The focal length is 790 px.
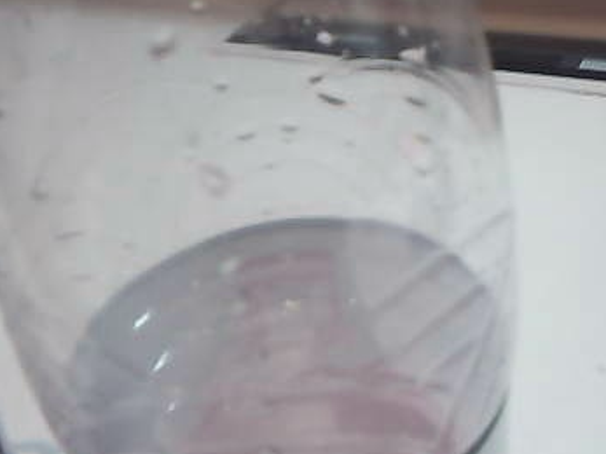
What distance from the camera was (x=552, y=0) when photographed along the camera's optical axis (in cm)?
50.5

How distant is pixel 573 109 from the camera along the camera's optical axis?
41.7cm

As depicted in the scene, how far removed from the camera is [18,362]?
0.310 meters

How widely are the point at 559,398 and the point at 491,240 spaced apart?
0.088m

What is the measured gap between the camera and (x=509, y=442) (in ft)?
0.810

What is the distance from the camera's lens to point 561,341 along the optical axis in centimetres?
28.0

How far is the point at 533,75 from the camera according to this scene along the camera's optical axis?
45.4 cm

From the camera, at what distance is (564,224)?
33.7 cm

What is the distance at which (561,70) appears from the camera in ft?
1.496

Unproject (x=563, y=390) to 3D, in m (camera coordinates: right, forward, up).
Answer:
(0.087, 0.262, -0.055)

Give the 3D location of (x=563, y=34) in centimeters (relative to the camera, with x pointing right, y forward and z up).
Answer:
(16.4, 49.8, 12.1)

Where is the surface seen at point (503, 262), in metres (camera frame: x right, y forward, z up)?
(0.081, 0.317, -0.014)

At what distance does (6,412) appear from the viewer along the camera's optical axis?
0.949 ft
